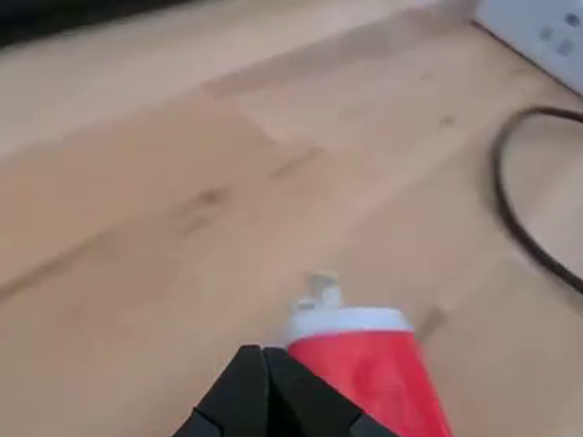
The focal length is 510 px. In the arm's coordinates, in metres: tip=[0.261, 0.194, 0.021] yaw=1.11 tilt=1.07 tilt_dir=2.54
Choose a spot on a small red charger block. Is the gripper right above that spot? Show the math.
Small red charger block: pixel (378, 390)
Going straight down, the gripper lands at: (236, 422)
Gap right in the picture ≈ 0.023 m
Gap up in the picture ≈ -0.003 m
Picture right, in the arm's axes = (cos(yaw), sin(yaw)) = (cos(1.11), sin(1.11)) = (0.445, 0.896)
Picture up, in the arm's axes = (-sin(yaw), cos(yaw)) = (-0.896, 0.445)
Move = gap right × picture right + gap up × picture up = 0.023 × (0.445, 0.896) + (-0.003) × (-0.896, 0.445) = (0.013, 0.019) m
New position = tip + move = (0.261, 0.194) + (0.013, 0.019) = (0.274, 0.213) m
Distance to move = √(0.013² + 0.019²) = 0.023 m
Lined up (within 0.02 m)? 0.023 ≥ 0.02, so no
